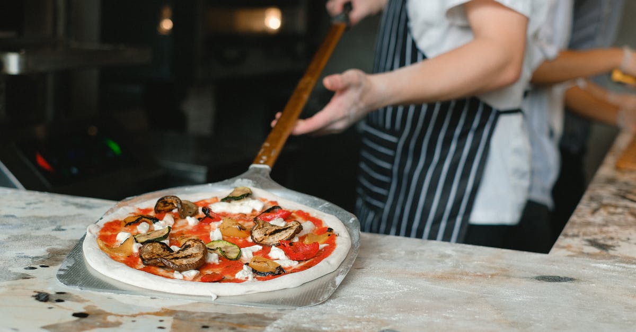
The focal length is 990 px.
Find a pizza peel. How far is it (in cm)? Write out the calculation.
Location: (248, 178)
Opposite edges: (141, 295), (350, 10)
Span in pixels = sqrt((350 - 141)**2 + (295 - 10)**2) = 353 px
True span ~ 49.0 cm
Distance from the camera = focal length * true span / span in pixels = 990 * 49.0 / 353 = 137.4 cm
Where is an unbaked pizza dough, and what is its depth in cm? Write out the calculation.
Location: (213, 288)
Opposite edges: (86, 259), (347, 252)
Span in pixels = sqrt((347 - 86)**2 + (259 - 252)**2) = 261 px
True span ~ 30.2 cm
Distance from the camera = focal length * true span / span in pixels = 990 * 30.2 / 261 = 114.6 cm
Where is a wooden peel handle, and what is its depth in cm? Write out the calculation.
Location: (299, 98)
Opposite edges: (262, 163), (341, 22)
Span in pixels = sqrt((341 - 262)**2 + (163 - 22)**2) = 162 px
True span ~ 24.5 cm
Distance from the camera = focal length * true span / span in pixels = 990 * 24.5 / 162 = 149.7 cm
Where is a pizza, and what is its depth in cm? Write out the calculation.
Location: (215, 243)
Opposite edges: (84, 245), (349, 242)
Span in pixels = sqrt((349 - 84)**2 + (245 - 242)**2) = 265 px
True span ~ 32.8 cm
Distance from the camera = focal length * true span / span in pixels = 990 * 32.8 / 265 = 122.5 cm
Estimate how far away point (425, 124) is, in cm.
175.1
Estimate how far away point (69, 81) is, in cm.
210.0
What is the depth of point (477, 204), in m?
1.74
